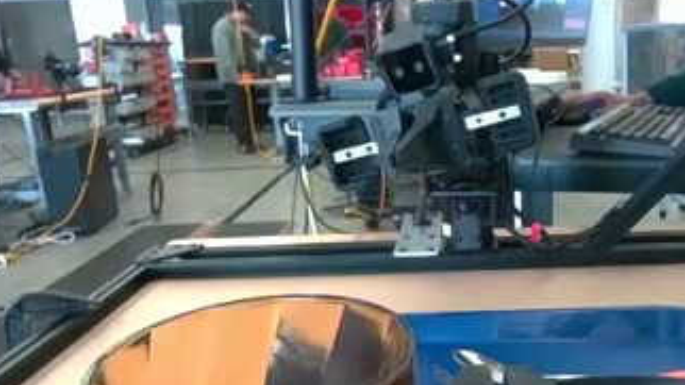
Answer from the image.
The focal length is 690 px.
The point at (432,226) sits 0.79 m from the camera.
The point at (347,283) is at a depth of 0.73 m.
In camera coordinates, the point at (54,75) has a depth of 4.45 m.
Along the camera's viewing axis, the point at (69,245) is 3.77 m out.
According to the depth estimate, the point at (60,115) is 4.32 m from the camera.
